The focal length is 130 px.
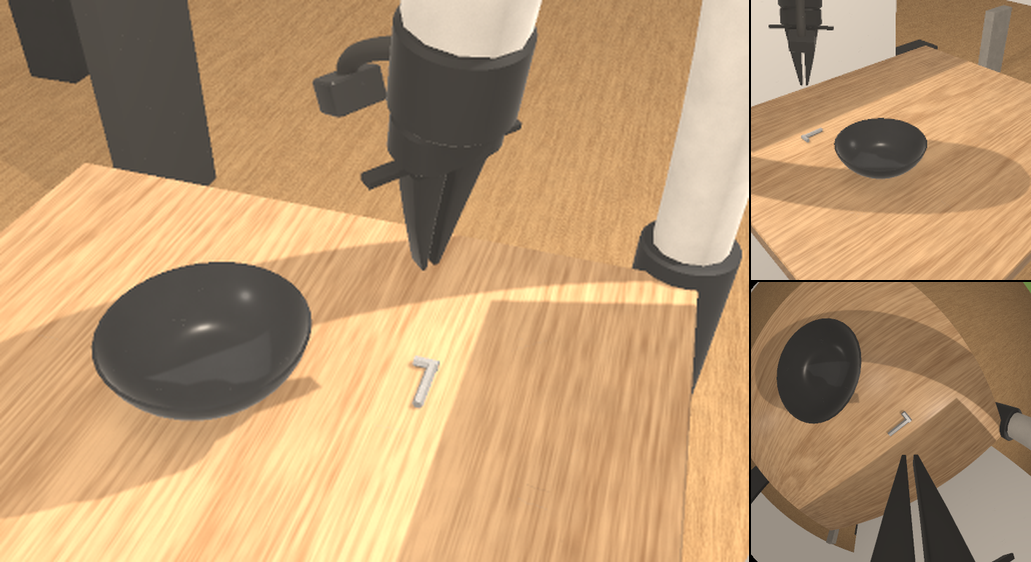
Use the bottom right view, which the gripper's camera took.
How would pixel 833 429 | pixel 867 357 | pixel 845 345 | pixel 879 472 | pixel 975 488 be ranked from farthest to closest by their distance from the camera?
pixel 975 488
pixel 879 472
pixel 833 429
pixel 867 357
pixel 845 345

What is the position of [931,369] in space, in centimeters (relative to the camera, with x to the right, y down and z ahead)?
(6.8, -9.1, 19.3)

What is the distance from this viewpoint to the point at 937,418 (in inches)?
8.61

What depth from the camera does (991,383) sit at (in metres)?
1.072

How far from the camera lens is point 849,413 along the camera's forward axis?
21.6 centimetres

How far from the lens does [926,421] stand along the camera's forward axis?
0.724ft

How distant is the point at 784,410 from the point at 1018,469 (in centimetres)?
65.8

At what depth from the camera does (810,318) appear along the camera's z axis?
156 mm

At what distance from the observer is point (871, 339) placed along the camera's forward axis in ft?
0.586

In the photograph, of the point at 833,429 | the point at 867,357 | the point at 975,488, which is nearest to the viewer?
the point at 867,357

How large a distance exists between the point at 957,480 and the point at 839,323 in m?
0.551

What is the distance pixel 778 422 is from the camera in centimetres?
22.0

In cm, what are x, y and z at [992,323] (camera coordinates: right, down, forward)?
(121.8, -124.3, 83.2)

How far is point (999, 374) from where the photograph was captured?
1.033 meters

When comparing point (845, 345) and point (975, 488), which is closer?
point (845, 345)

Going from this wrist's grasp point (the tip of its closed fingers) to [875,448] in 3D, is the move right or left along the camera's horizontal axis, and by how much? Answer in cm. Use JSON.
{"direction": "left", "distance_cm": 4.5}

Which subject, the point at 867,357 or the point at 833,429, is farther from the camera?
the point at 833,429

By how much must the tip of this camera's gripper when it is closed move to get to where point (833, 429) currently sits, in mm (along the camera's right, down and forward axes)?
(-127, -20, 117)

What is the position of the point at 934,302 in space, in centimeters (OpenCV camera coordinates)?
(42.5, -127.0, 82.1)

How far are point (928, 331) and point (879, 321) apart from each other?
0.087m

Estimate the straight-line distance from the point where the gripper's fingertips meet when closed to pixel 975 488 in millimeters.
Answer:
378

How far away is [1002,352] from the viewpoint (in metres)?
0.939

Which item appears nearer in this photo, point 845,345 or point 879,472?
point 845,345

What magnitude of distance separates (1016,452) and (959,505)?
2301 millimetres

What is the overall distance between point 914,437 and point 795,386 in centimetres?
24.8

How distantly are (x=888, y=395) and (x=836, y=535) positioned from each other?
8.401ft

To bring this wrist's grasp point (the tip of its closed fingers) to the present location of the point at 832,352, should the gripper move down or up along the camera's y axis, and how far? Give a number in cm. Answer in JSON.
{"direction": "up", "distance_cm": 15.3}
